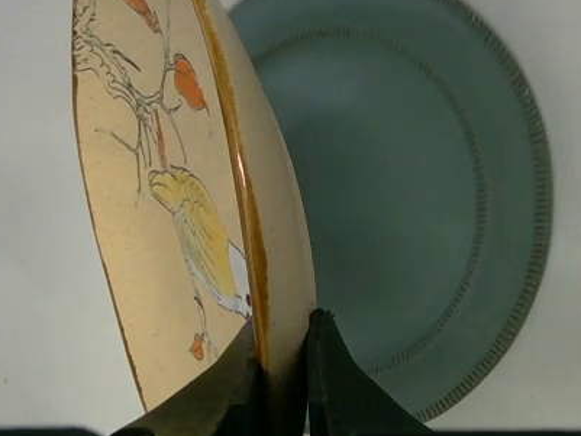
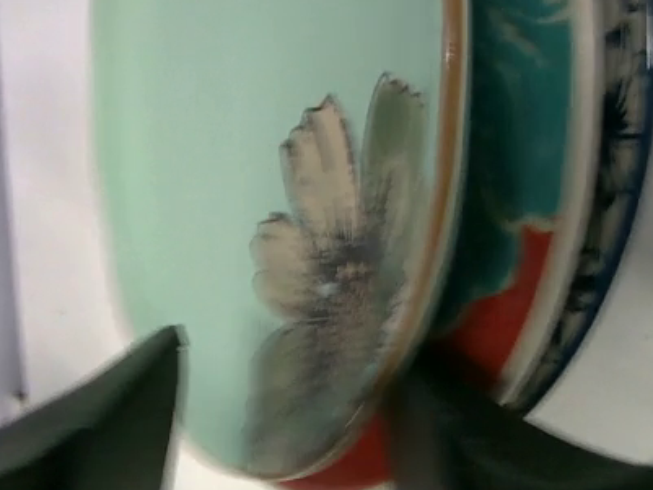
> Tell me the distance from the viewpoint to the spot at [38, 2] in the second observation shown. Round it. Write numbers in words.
forty-two centimetres
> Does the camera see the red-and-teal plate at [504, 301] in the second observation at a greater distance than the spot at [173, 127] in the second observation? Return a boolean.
false
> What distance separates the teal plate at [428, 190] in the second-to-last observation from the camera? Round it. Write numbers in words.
twenty-five centimetres
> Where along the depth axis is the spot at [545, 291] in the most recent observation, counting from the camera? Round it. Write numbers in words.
eleven centimetres
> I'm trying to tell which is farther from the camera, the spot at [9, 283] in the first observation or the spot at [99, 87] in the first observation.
the spot at [9, 283] in the first observation
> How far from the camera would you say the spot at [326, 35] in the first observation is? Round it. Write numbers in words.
twenty-eight centimetres
